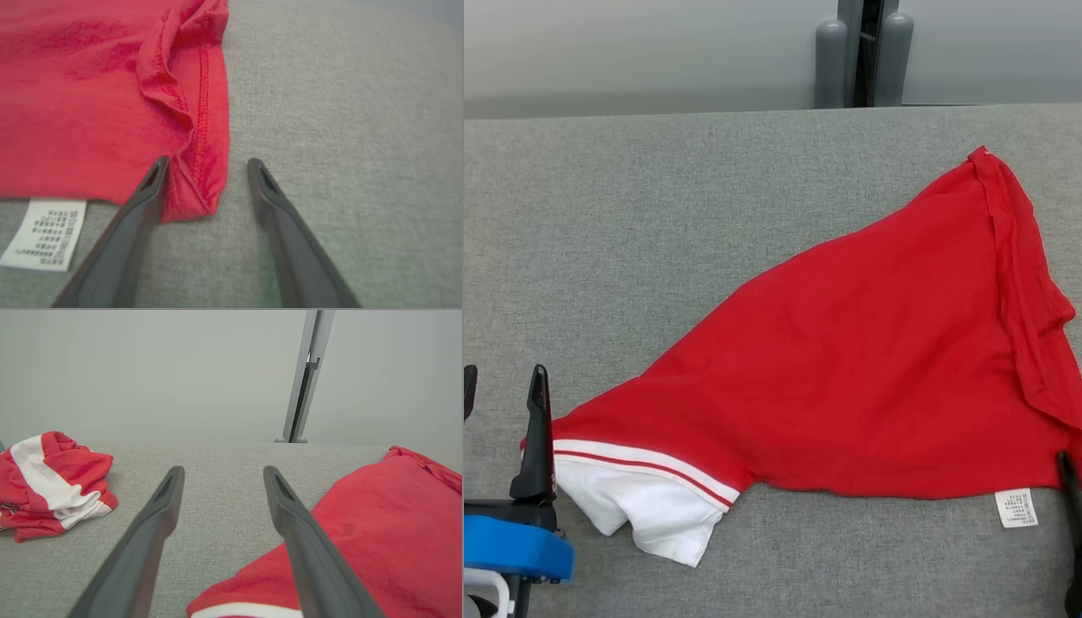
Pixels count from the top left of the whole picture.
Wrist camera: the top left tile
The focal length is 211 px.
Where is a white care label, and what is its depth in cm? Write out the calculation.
Position in the image: (43, 233)
Opposite edges: (32, 269), (52, 199)
Span in pixels = √((52 - 32)² + (269 - 199)²) = 73 px
Actual span ≈ 3.1 cm
Distance from the camera = focal length · actual span / span in pixels = 211 · 3.1 / 73 = 9.0 cm
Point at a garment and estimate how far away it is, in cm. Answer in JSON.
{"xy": [45, 106], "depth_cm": 11.4}
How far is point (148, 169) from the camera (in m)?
0.102
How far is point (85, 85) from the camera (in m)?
0.128
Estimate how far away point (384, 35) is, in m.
0.191
